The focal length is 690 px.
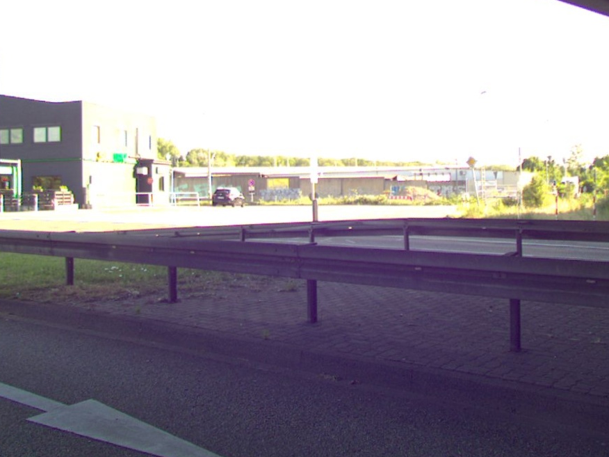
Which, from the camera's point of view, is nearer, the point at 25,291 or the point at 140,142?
the point at 25,291

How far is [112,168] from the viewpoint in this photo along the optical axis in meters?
51.4

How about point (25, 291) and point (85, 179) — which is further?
point (85, 179)

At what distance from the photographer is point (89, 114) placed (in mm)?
48229

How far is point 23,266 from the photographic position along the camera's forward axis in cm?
1206

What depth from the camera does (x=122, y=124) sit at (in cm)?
5237

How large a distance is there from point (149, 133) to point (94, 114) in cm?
793

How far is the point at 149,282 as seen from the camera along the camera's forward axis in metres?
9.42

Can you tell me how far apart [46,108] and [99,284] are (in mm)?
42514

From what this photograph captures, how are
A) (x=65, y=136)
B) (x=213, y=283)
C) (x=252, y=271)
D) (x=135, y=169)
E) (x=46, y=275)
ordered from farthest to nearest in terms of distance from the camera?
(x=135, y=169) → (x=65, y=136) → (x=46, y=275) → (x=213, y=283) → (x=252, y=271)

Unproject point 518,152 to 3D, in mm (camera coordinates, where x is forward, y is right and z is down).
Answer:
(37549, 11578, -4038)

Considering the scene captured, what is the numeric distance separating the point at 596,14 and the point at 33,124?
42.4 metres

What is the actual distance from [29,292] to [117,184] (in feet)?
146

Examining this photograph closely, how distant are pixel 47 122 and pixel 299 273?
46082mm

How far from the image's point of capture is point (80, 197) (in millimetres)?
47712

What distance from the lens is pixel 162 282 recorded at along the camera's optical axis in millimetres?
9409

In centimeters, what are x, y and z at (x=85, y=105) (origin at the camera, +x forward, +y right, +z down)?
(4756, -1527, -833)

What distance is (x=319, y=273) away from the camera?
6051 mm

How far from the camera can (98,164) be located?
49.1 m

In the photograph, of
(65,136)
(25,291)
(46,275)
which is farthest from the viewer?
(65,136)

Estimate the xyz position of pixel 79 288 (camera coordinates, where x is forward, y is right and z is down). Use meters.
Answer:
(8.88, -2.87, 0.72)

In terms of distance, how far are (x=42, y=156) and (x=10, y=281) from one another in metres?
41.5

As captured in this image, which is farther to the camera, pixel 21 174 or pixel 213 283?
pixel 21 174
